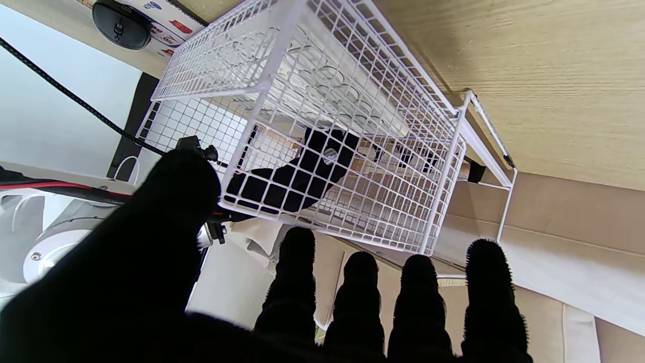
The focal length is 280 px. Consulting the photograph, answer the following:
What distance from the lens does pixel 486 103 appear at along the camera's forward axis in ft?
0.833

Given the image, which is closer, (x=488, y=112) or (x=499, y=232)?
(x=488, y=112)

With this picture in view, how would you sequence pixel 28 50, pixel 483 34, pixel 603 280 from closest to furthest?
pixel 483 34 → pixel 603 280 → pixel 28 50

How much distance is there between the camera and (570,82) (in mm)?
189

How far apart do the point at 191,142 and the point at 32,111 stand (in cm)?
62.9

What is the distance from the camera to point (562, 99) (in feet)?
0.689

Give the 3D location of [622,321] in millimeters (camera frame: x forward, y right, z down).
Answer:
(315, 345, 164)

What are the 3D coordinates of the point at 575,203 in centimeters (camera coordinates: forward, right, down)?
(36.2, 32.7, 2.7)

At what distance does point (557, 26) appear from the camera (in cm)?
15.0

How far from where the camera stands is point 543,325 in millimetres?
363

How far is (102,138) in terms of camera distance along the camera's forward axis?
719 millimetres

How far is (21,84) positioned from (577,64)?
95.4cm

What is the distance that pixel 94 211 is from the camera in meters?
0.243

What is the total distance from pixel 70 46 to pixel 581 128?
3.078 feet

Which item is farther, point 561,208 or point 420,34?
point 561,208

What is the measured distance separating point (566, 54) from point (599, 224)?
0.295 m

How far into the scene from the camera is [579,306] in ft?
1.123
